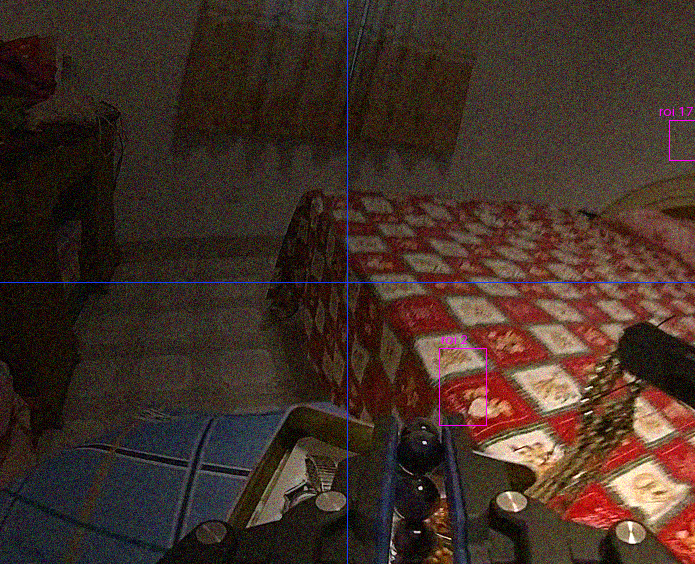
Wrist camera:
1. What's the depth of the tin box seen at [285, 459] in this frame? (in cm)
Depth: 28.6 cm.
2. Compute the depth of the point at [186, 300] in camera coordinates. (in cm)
Looks like 165.0 cm.
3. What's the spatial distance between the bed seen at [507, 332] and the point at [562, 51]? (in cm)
Estimated: 247.7 cm.
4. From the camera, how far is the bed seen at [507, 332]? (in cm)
That's 53.8 cm.
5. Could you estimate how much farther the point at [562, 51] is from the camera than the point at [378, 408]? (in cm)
135.1 cm behind.
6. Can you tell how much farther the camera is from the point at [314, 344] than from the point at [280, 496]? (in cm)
By about 82.8 cm.
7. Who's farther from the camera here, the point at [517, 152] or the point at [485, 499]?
The point at [517, 152] is more distant.
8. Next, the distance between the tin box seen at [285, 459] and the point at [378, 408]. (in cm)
Somewhere around 38.6 cm.
